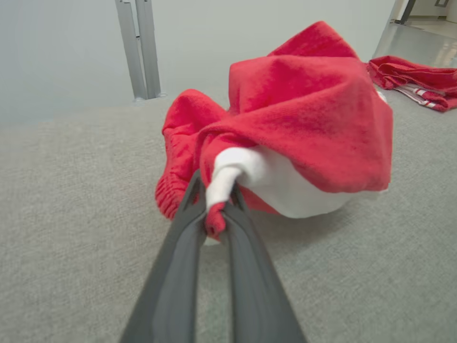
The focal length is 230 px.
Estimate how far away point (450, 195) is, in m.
0.21
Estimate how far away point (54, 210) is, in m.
0.18
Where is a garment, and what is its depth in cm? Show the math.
Pixel: (431, 85)
Endpoints: (426, 105), (434, 68)
Span in pixels = sqrt((434 - 426)^2 + (105 - 68)^2) = 38 px
True span ≈ 6.0 cm
Depth = focal length * true span / span in pixels = 230 * 6.0 / 38 = 36.3 cm
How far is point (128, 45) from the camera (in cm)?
56.2
